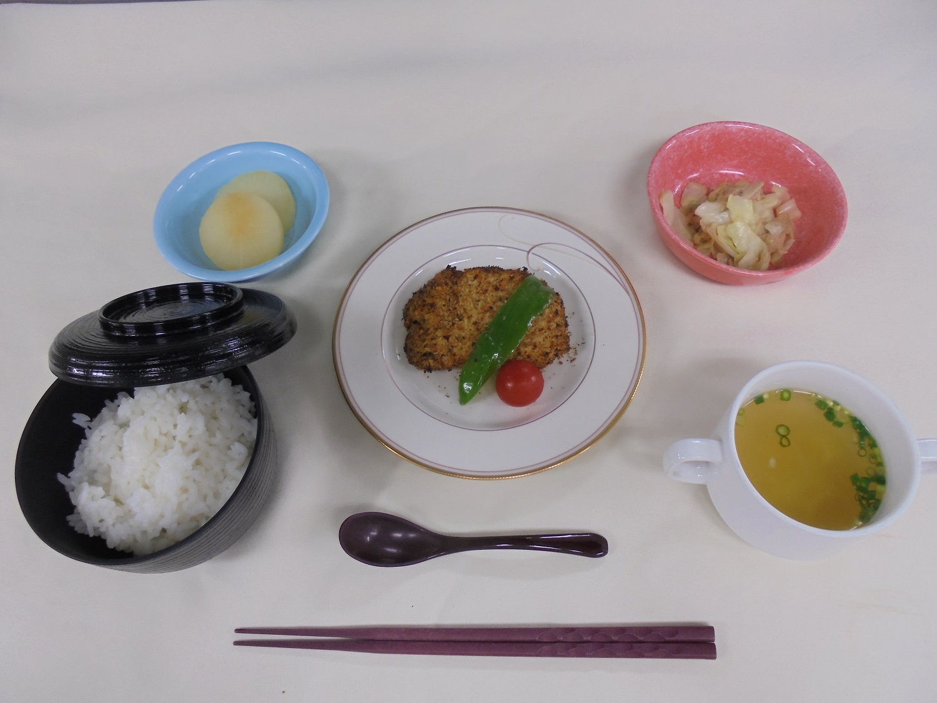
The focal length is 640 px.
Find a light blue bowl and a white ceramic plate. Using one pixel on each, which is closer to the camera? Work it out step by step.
Light blue bowl: pixel (205, 189), depth ≈ 40.9 cm
White ceramic plate: pixel (487, 418), depth ≈ 34.6 cm
Depths: 34.6 < 40.9
Answer: white ceramic plate
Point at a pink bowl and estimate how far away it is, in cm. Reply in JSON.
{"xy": [751, 165], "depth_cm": 39.3}
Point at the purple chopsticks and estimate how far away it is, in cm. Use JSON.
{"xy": [500, 640], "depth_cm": 29.0}
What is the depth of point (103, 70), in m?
0.487
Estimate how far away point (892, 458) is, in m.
0.269
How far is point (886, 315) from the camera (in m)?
0.357
